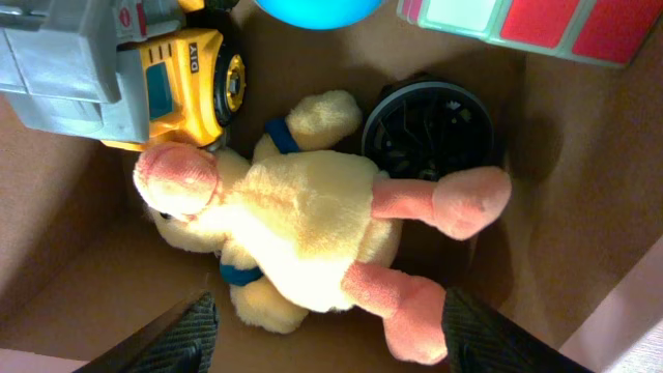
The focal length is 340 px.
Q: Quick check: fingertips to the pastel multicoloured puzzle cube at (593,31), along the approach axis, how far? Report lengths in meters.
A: I'd say 0.018 m.
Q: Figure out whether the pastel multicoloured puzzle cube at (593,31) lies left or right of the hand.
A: Right, as far as I can tell.
